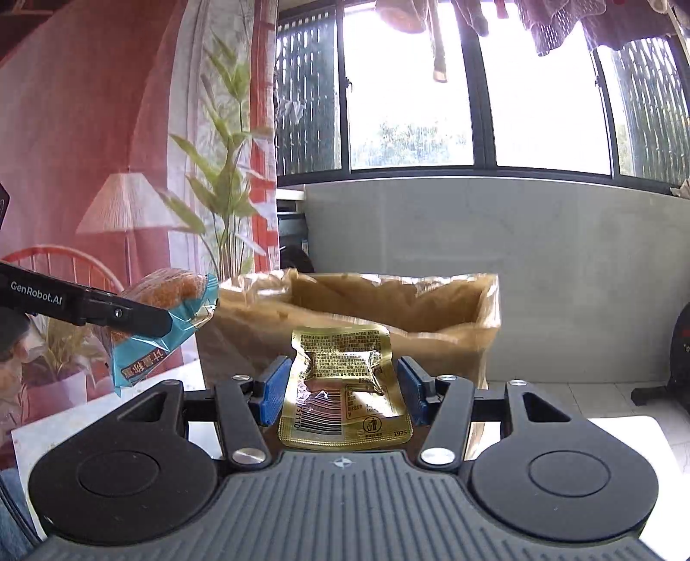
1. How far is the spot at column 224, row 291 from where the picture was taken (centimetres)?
Approximately 36.0cm.
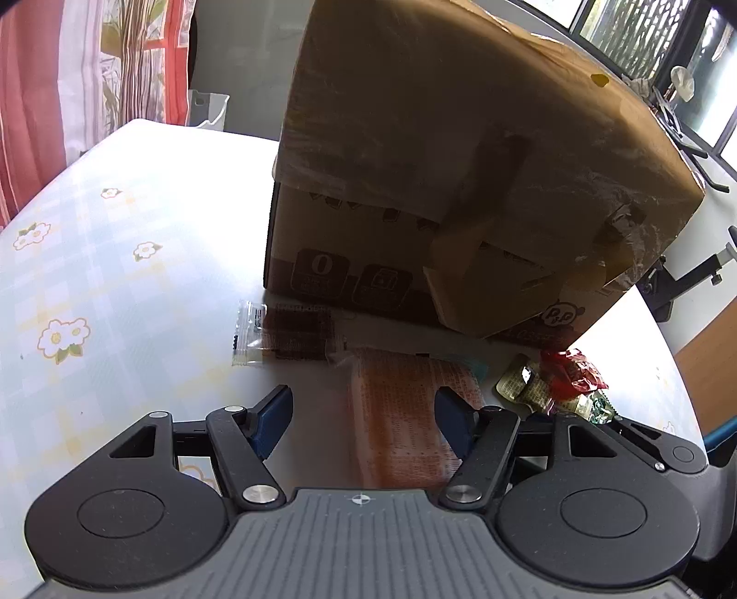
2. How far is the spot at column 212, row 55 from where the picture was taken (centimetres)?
Approximately 98.0cm.
